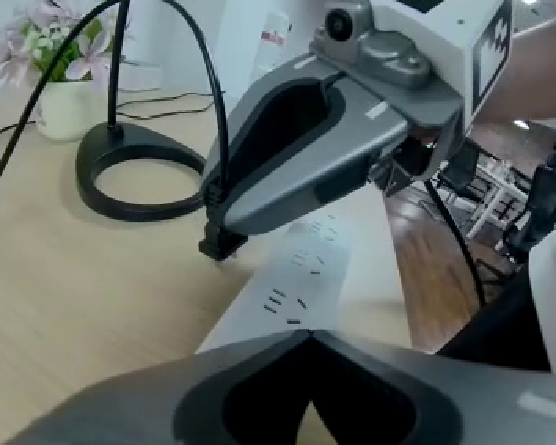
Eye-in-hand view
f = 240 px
the surface at (x=390, y=102) depth (from camera): 0.10 metres.
closer to camera (the surface at (x=90, y=257) vs the surface at (x=351, y=36)): The surface at (x=351, y=36).
distance from camera to the surface at (x=198, y=345): 0.14 metres.
the surface at (x=244, y=115) distance from viewpoint: 0.13 metres.
point-to-point distance the surface at (x=198, y=345)–the surface at (x=90, y=257): 0.10 metres.
spatial distance the surface at (x=351, y=36) to the surface at (x=244, y=115): 0.08 metres.
the surface at (x=417, y=96) camera depth: 0.10 metres.
